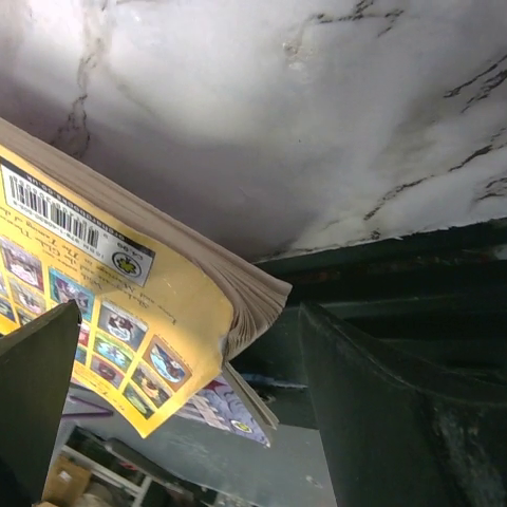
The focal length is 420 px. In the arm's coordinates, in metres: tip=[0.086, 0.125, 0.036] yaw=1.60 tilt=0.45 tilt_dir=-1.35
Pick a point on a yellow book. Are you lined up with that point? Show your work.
Yellow book: pixel (74, 264)
Where the gripper would land: (187, 310)
Error right in the image: about -0.040 m
Error up in the image: about 0.014 m
Image right, in the arm's axes = (cos(yaw), sin(yaw)) = (cos(1.60), sin(1.60)) = (-0.029, 1.000)
Image up, in the arm's axes = (-sin(yaw), cos(yaw)) = (-1.000, -0.029)
Move = error right * image right + error up * image up = -0.040 * (-0.029, 1.000) + 0.014 * (-1.000, -0.029) = (-0.013, -0.040) m
Target = tip + move = (0.086, 0.125) + (-0.013, -0.040) = (0.073, 0.085) m
Distance to move = sqrt((-0.013)^2 + (-0.040)^2) = 0.042 m
Lined up (within 0.02 m)? 0.042 >= 0.02, so no
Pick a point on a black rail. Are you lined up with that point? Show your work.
Black rail: pixel (433, 276)
Where the gripper would land: (187, 310)
Error right in the image: about 0.070 m
Error up in the image: about 0.028 m
Image right, in the arm's axes = (cos(yaw), sin(yaw)) = (cos(1.60), sin(1.60)) = (-0.029, 1.000)
Image up, in the arm's axes = (-sin(yaw), cos(yaw)) = (-1.000, -0.029)
Move = error right * image right + error up * image up = 0.070 * (-0.029, 1.000) + 0.028 * (-1.000, -0.029) = (-0.030, 0.069) m
Target = tip + move = (0.086, 0.125) + (-0.030, 0.069) = (0.056, 0.194) m
Distance to move = sqrt((-0.030)^2 + 0.069^2) = 0.075 m
Lined up (within 0.02 m)? 0.075 >= 0.02, so no
